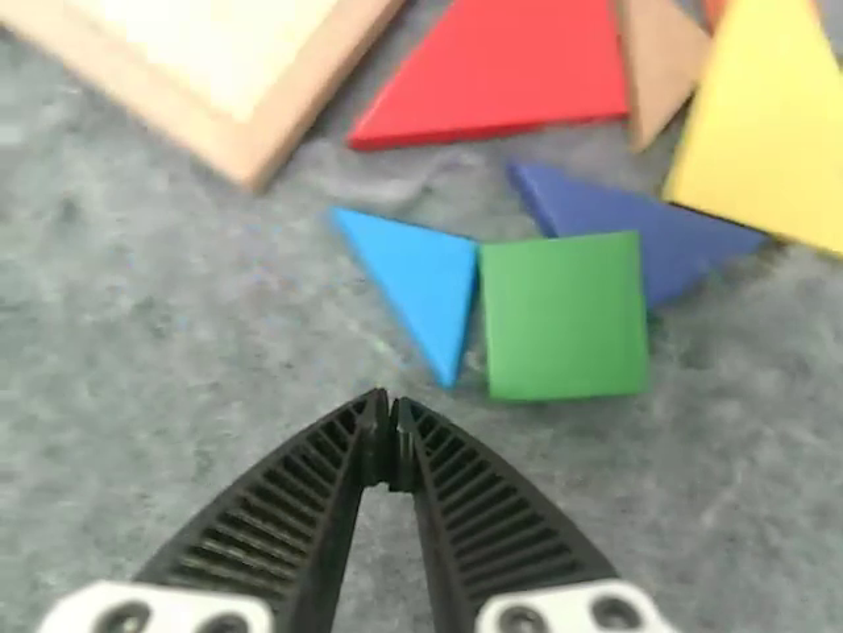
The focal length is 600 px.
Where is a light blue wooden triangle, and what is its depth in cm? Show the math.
Pixel: (415, 277)
Edge pixels: (388, 300), (476, 241)
Apparent size = sqrt((476 - 388)^2 + (300 - 241)^2) = 106 px
Physical size: about 2.4 cm
Depth = focal length * physical size / apparent size = 600 * 2.4 / 106 = 13.6 cm
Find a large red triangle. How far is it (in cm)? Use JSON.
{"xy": [507, 73], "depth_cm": 14.0}
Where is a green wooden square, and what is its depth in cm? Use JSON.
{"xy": [565, 313], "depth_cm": 13.2}
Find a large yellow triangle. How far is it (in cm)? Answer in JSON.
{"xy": [771, 132], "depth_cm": 14.7}
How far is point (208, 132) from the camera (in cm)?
13.0
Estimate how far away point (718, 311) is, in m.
0.146
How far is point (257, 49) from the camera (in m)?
0.141
